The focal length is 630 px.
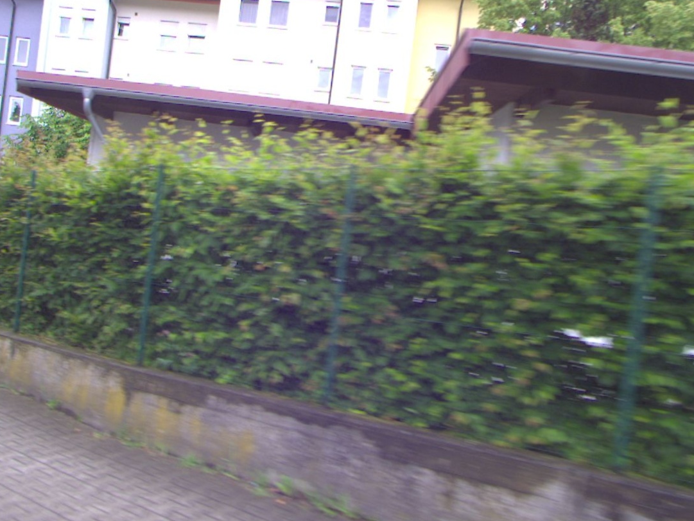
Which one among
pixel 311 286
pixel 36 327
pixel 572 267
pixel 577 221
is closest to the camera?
pixel 577 221

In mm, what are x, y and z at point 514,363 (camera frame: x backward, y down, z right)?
(-3951, 609, 1018)

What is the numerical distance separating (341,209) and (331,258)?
41cm

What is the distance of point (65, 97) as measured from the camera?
32.1 feet

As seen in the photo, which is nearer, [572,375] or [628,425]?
[628,425]

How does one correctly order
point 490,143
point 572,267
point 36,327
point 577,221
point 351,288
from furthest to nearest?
point 36,327 > point 351,288 > point 490,143 > point 572,267 > point 577,221

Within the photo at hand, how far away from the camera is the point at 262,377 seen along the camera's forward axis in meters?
4.78

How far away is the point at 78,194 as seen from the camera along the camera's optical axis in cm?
547

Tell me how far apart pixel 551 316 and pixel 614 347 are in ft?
1.22

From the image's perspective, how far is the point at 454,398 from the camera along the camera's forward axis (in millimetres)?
3980

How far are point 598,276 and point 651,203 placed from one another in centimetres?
48

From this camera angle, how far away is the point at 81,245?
573cm

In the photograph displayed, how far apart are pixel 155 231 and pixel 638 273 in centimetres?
348

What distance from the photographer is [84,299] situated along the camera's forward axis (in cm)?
604

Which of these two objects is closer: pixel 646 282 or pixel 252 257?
pixel 646 282

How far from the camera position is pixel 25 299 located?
6.33 m

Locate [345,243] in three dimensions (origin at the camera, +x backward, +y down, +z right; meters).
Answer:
(-4.41, -0.11, -0.02)

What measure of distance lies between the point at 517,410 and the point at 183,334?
2.81m

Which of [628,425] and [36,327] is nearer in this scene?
[628,425]

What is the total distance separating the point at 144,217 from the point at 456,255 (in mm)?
2819

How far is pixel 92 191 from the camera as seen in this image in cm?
567

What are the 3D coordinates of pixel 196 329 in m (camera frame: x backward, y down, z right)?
(-4.97, 0.53, -1.21)

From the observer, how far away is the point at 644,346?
11.0ft
